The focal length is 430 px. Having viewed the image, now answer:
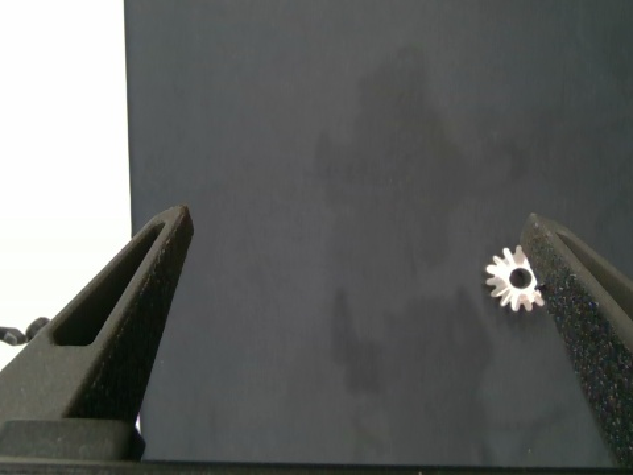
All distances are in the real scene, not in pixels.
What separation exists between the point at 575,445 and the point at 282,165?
34.4 cm

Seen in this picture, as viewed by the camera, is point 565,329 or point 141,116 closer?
point 565,329

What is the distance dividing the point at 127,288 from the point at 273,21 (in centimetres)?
42.0

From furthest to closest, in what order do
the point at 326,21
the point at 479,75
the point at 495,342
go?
1. the point at 326,21
2. the point at 479,75
3. the point at 495,342

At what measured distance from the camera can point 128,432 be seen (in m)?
0.063

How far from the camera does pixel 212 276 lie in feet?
1.390

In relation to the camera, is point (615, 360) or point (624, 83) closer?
point (615, 360)

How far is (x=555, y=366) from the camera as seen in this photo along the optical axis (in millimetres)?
341

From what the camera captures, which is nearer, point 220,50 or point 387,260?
point 387,260

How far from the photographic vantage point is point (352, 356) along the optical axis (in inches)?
15.04

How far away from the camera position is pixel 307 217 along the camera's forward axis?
0.407 m

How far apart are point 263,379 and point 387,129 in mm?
260

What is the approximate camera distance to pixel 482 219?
0.369m

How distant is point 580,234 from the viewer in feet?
1.142

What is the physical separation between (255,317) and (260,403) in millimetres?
79

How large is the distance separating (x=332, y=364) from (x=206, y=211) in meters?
0.195

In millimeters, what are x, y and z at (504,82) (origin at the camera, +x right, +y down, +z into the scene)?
(168, -138, 378)

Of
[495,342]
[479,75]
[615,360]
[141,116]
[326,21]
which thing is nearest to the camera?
[615,360]

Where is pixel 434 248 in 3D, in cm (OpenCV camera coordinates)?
(10.4, 1.0, 37.6)

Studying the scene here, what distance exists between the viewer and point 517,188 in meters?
0.365

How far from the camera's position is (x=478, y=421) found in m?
0.351

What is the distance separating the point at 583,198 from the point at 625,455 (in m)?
0.324

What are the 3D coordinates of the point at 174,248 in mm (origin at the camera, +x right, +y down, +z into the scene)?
(-36, 3, 110)
